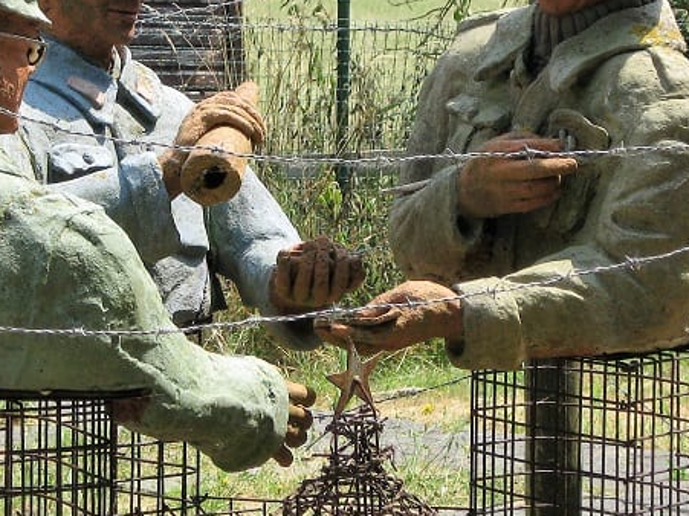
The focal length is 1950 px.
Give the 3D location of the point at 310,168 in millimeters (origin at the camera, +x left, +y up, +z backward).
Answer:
(154, 410, -8960)

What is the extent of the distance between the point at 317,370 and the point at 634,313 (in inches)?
182

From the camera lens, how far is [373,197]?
9115 mm

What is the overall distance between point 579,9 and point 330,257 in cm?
72

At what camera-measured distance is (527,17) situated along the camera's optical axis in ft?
13.2

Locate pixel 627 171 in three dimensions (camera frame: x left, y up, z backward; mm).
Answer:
(-528, 161, -3648)

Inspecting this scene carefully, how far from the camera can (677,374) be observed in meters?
4.16

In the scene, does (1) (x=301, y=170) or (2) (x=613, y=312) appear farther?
(1) (x=301, y=170)

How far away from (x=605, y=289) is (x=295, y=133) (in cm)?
557

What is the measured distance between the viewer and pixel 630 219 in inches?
143

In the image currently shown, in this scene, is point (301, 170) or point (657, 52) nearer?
point (657, 52)

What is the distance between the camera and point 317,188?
894 centimetres

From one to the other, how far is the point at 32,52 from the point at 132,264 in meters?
0.41

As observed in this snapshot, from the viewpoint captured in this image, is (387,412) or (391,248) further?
(387,412)

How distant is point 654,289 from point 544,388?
0.53 m

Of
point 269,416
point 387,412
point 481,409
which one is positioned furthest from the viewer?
point 387,412

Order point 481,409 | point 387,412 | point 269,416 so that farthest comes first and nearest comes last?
point 387,412, point 481,409, point 269,416

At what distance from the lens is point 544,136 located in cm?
382

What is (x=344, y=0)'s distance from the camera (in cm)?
960

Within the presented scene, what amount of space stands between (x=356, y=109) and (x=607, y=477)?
5516 millimetres

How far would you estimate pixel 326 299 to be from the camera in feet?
12.1

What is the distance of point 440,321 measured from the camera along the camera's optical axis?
3.48 meters

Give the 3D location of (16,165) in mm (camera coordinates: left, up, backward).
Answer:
(566, 159, -3364)
